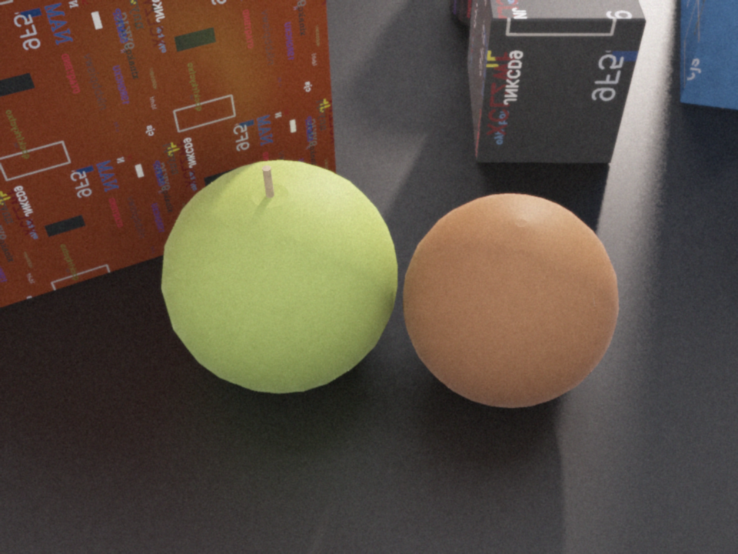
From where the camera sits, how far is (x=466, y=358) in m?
0.236

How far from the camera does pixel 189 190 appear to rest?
0.307 metres

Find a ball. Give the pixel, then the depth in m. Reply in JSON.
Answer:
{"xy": [510, 300], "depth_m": 0.227}

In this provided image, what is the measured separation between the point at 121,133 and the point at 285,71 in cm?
6.0

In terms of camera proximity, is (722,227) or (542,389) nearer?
(542,389)

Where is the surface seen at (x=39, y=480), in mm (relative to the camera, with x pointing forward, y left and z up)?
(257, 103, -63)

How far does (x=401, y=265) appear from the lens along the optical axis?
31.8 cm

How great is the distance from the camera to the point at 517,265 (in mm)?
229

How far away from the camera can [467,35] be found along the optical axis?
1.411 ft

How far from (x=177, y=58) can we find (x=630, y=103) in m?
0.220

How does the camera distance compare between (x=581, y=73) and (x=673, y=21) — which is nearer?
(x=581, y=73)

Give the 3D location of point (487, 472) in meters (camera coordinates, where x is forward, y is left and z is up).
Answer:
(0.256, -0.037, -0.061)

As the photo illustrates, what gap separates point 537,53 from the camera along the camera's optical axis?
31.8 cm

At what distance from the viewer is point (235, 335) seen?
0.770ft

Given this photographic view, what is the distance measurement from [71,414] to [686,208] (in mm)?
249

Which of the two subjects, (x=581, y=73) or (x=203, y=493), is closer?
(x=203, y=493)

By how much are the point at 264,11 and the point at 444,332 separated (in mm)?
123

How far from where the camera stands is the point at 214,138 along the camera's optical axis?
296 mm
